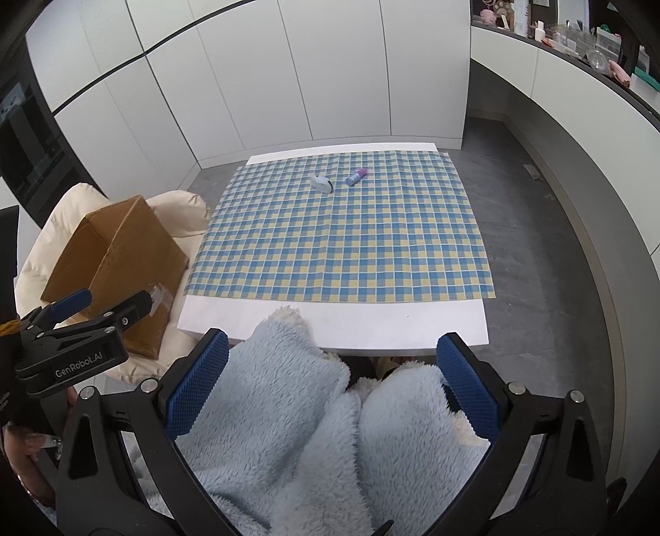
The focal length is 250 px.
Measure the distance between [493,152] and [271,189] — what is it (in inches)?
56.85

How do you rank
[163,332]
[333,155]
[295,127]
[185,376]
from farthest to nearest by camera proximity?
[295,127], [333,155], [163,332], [185,376]

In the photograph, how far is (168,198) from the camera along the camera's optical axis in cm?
55.3

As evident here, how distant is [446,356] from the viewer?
9.8 centimetres

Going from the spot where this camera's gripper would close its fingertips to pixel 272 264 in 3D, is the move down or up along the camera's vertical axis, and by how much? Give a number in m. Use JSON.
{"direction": "up", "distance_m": 0.030}

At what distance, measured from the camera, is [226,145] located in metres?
1.47

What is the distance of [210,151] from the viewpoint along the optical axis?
1.51 m

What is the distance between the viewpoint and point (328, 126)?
132.2 cm

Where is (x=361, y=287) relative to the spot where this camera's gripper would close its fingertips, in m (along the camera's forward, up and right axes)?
(0.276, -0.005, 0.047)

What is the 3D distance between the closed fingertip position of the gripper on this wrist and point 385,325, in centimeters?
25.4

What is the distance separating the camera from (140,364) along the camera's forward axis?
0.34 meters

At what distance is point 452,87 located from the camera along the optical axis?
0.99m

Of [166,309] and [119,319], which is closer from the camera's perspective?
[119,319]

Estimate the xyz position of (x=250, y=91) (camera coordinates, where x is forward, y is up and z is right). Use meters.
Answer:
(1.142, 0.944, -0.450)

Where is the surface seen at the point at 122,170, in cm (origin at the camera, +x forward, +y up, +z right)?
(95.3, 48.5, -111.2)

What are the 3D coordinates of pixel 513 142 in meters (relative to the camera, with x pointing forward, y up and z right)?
(1.312, 0.837, 1.289)

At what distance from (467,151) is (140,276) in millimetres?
1652

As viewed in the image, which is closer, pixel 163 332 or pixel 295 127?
pixel 163 332

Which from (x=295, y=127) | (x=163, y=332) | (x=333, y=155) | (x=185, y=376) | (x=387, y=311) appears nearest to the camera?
(x=185, y=376)

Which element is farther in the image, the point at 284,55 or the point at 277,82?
the point at 277,82

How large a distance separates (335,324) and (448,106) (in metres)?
1.33

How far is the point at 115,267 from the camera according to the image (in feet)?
1.10

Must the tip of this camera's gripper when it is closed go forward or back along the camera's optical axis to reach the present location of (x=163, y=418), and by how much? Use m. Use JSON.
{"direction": "back", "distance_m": 0.076}

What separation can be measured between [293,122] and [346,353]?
136.0cm

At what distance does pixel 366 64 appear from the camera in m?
0.98

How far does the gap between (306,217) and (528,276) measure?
908mm

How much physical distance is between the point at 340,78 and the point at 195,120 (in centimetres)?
95.0
